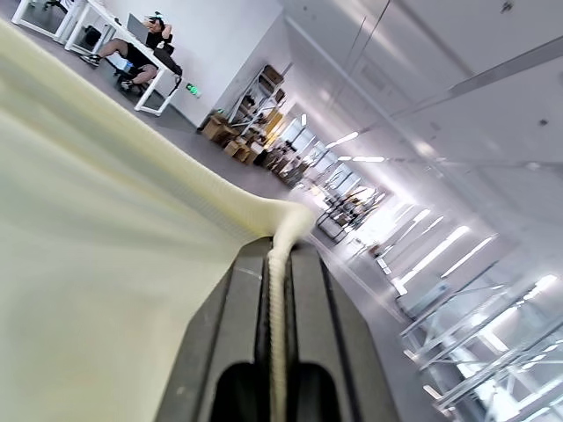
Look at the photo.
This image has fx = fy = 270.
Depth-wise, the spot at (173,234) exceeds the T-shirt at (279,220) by twenty millimetres.
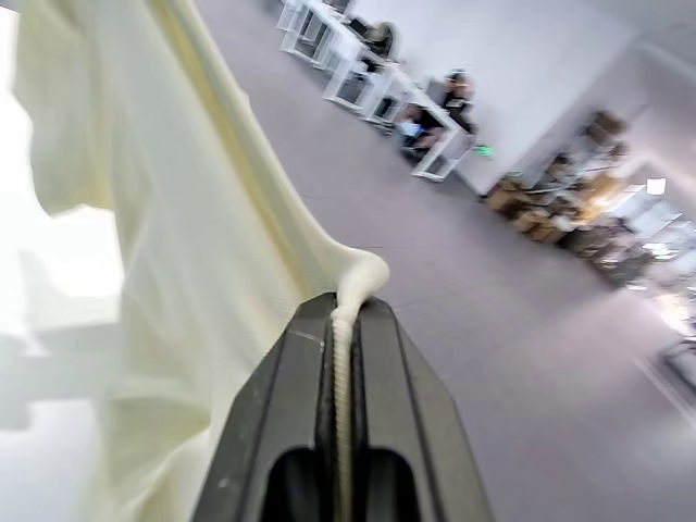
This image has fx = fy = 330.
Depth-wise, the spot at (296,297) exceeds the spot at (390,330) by twenty-seven millimetres.
